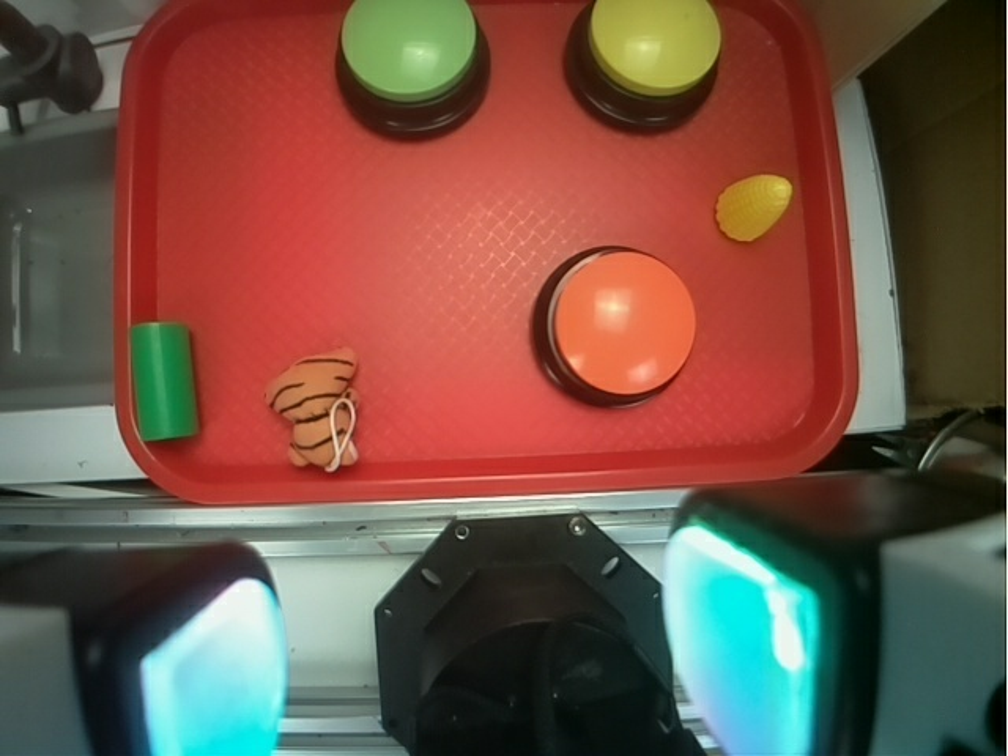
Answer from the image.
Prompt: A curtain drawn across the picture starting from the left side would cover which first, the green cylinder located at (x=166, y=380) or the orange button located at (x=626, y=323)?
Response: The green cylinder.

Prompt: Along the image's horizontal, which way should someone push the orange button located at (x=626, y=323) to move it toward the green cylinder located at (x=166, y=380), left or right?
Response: Left.

